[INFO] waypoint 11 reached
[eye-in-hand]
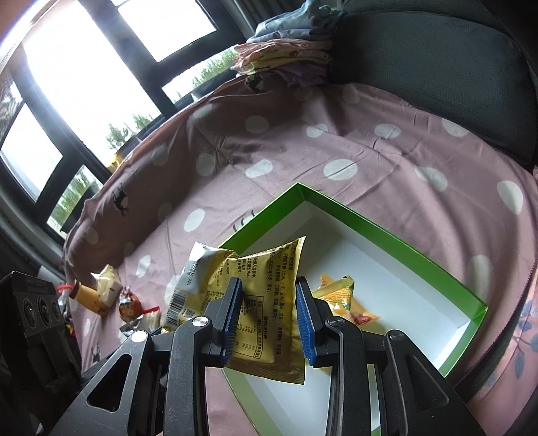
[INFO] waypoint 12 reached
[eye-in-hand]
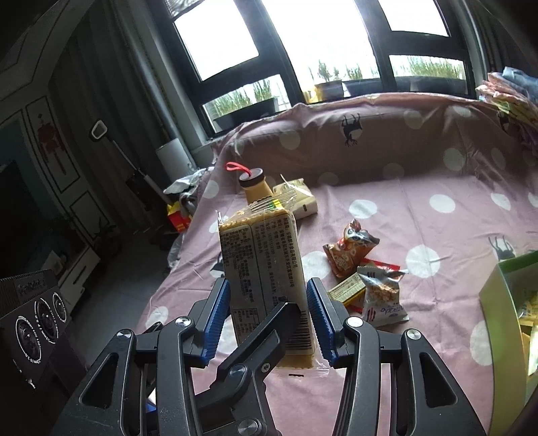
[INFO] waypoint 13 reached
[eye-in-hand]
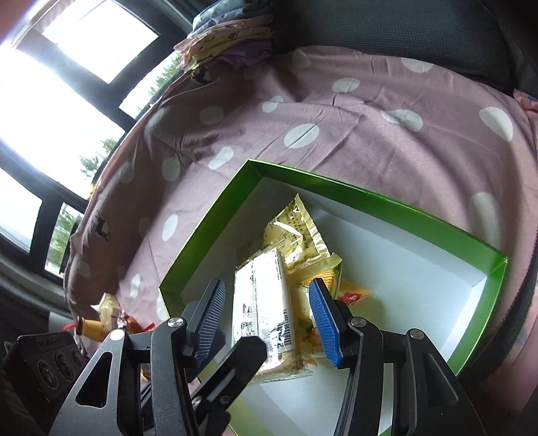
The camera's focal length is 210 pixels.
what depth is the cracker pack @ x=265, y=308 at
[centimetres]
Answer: 13.4 cm
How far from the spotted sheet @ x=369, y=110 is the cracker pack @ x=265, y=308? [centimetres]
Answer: 31.6 cm
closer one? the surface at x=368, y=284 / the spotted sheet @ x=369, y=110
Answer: the surface at x=368, y=284
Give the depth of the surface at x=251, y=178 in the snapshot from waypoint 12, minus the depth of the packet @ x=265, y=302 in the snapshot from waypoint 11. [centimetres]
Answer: 33.0 cm
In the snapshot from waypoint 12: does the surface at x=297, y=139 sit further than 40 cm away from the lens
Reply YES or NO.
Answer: YES
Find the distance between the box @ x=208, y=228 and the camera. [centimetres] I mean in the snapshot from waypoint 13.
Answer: 24.5 cm
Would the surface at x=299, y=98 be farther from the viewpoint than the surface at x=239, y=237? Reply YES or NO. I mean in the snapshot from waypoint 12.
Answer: YES
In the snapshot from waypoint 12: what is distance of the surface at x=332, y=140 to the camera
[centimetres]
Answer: 54.8 cm
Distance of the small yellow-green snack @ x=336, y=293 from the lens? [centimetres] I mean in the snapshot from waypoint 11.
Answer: 17.6 cm
